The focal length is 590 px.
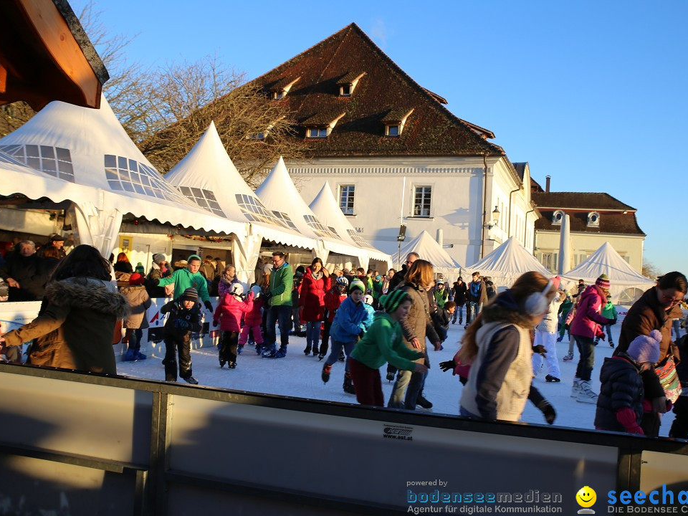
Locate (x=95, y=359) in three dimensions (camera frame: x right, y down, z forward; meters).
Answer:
(-1.52, 0.62, 3.65)

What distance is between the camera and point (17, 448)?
9.99 ft

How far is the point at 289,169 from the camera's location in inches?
1315

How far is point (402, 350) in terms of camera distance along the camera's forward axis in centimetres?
464

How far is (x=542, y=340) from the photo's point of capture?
30.7 ft

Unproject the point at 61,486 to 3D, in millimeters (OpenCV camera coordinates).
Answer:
(-1423, 1152, 3022)

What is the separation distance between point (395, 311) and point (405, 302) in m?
0.11

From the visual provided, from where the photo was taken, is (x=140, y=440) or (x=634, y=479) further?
(x=140, y=440)

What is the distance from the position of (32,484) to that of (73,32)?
239 centimetres

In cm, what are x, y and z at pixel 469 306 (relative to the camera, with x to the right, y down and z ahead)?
(417, 160, 1956)

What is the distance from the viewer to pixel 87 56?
3.40m

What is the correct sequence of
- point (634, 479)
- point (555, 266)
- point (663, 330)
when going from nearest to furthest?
point (634, 479) < point (663, 330) < point (555, 266)

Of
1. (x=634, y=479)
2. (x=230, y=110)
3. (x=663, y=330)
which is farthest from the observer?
(x=230, y=110)

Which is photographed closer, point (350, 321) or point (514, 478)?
point (514, 478)

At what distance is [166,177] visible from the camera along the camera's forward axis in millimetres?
14493

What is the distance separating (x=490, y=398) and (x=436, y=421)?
513 millimetres

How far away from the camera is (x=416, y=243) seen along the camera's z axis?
26006 mm

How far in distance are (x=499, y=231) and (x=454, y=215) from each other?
3.91 meters

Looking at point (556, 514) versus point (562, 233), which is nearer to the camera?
point (556, 514)

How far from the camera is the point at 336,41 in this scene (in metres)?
37.3

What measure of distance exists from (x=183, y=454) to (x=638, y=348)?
2.79m

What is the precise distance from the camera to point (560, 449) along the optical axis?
2.40 m

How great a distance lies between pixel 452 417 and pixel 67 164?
9.70m
